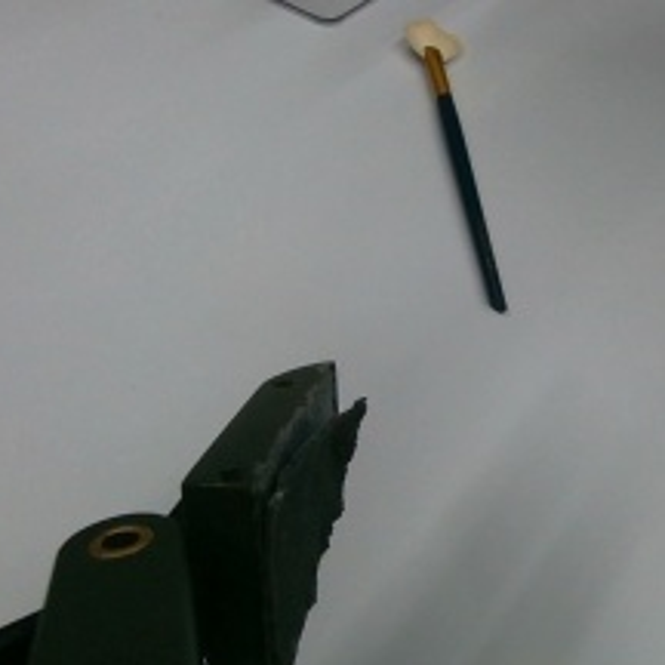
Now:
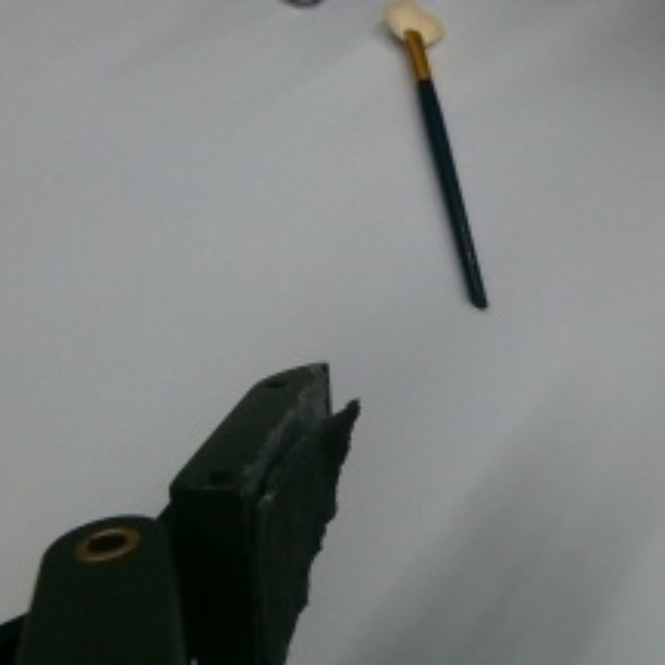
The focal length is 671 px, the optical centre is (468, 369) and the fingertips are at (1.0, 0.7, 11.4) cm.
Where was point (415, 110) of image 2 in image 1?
[435, 122]
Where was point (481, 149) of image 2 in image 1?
[499, 160]
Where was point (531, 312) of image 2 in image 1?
[543, 316]
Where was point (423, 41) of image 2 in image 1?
[442, 57]
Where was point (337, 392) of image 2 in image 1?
[343, 392]
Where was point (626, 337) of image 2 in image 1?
[635, 341]
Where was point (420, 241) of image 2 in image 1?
[439, 247]
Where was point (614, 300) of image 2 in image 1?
[624, 305]
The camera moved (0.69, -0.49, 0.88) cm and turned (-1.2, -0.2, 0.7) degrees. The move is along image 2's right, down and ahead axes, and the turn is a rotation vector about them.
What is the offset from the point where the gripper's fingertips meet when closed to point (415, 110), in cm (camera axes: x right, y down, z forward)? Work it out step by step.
In image 1: (435, 122)
Lens distortion: small
Corrected for the turn = (435, 122) rotated by (1.2, 0.2, -0.7) degrees = (434, 106)
Parallax in x = 434 - 415 = 19 px
Pixels from centre = 434 - 468 = -34 px
Depth = (focal length · move right - pixels from centre · move ahead) / parallax = (671 · 0.69 - (-34) · 0.88) / 19 = (462.99 - (-29.92)) / 19 = 492.91 / 19 = 25.9 cm
Right of the camera = (x - centre x) · depth / focal length = (415 - 468) · 25.9 / 671 = -2.0 cm
Down from the camera = (y - centre y) · depth / focal length = (110 - 369) · 25.9 / 671 = -10.0 cm
Offset = (right, down, depth) - fingertips = (-2.0, -10.0, 25.9) - (1.0, 0.7, 11.4) = (-3.0, -10.7, 14.5) cm
Between the fingers? no
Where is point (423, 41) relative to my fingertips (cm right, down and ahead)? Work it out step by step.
In image 1: (442, 57)
Lens distortion: small
Corrected for the turn = (442, 57) rotated by (1.2, 0.2, -0.7) degrees = (440, 40)
Parallax in x = 440 - 423 = 17 px
Pixels from centre = 440 - 468 = -28 px
Depth = (focal length · move right - pixels from centre · move ahead) / parallax = (671 · 0.69 - (-28) · 0.88) / 17 = (462.99 - (-24.64)) / 17 = 487.63 / 17 = 28.7 cm
Right of the camera ≈ -1.9 cm
Down from the camera ≈ -14.2 cm
Offset = (right, down, depth) - fingertips = (-1.9, -14.2, 28.7) - (1.0, 0.7, 11.4) = (-2.9, -14.9, 17.3) cm
Between the fingers? no
